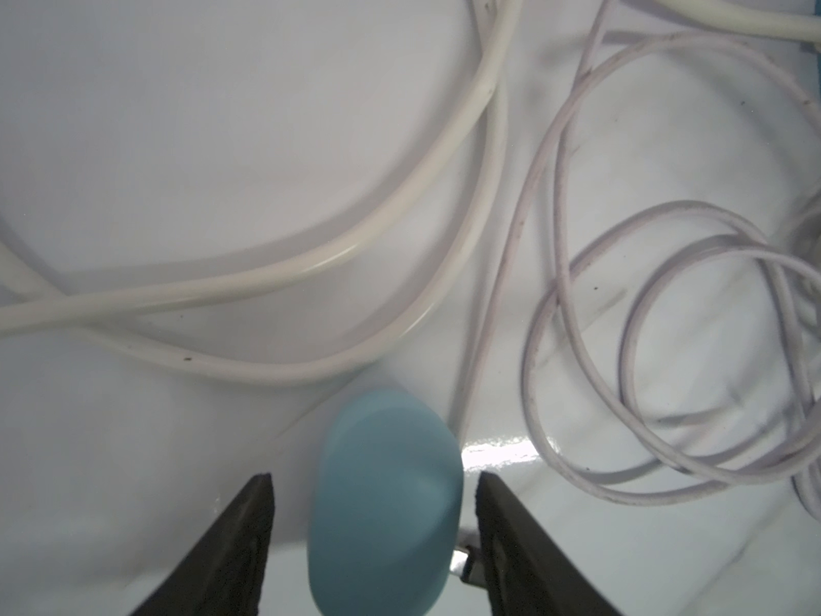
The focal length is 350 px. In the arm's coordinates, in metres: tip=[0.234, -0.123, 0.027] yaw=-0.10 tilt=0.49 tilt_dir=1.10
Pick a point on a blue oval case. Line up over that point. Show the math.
Blue oval case: pixel (384, 506)
Going straight down, the gripper lands at: (377, 495)
Error right in the image ≈ -0.002 m
Error up in the image ≈ 0.006 m (as if seen from straight overhead; perspective puts the point's pixel below the landing spot)
Image right, in the arm's axes = (cos(yaw), sin(yaw)) = (cos(-0.10), sin(-0.10)) = (0.995, -0.100)
Image up, in the arm's axes = (-sin(yaw), cos(yaw)) = (0.100, 0.995)
Move = error right × image right + error up × image up = -0.002 × (0.995, -0.100) + 0.006 × (0.100, 0.995) = (-0.001, 0.006) m
Target = tip + move = (0.234, -0.123) + (-0.001, 0.006) = (0.233, -0.117) m
Length of the move = √((-0.001)² + 0.006²) = 0.006 m
Lined up already (within 0.02 m)? 0.006 < 0.02, so yes
